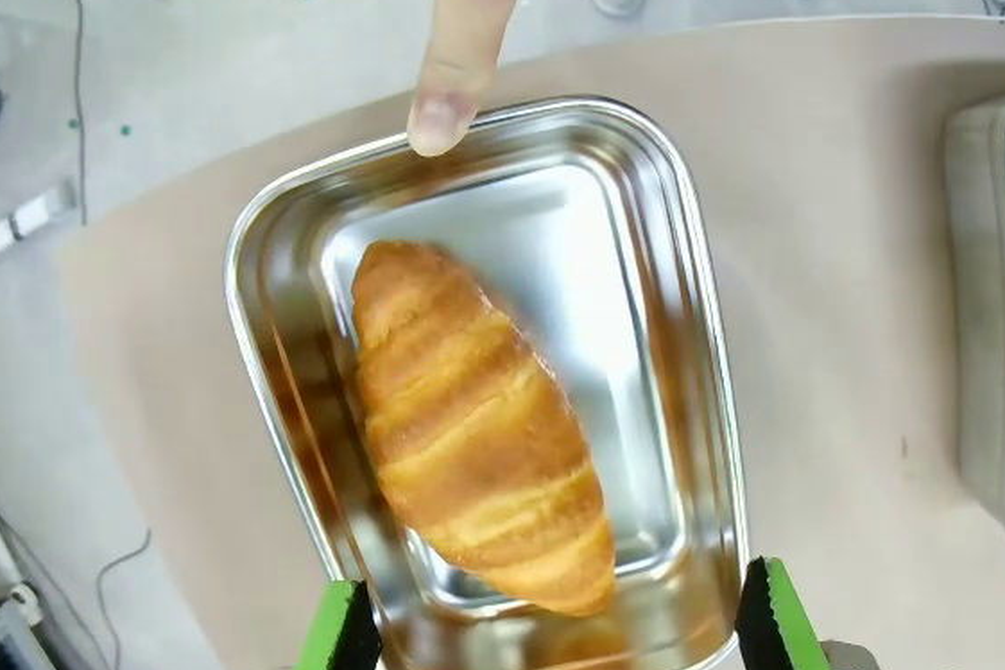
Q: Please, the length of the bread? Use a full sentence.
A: The object referred to as the bread is roughly 0.12 m long.
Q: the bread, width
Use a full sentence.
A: The real width of the bread is roughly 0.06 m.
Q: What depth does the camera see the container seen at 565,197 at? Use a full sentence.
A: The z-distance from the camera to the container seen at 565,197 is 0.20 m.
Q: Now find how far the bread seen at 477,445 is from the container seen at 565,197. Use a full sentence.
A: Measured point to point, the container seen at 565,197 and the bread seen at 477,445 are 0.09 m apart.
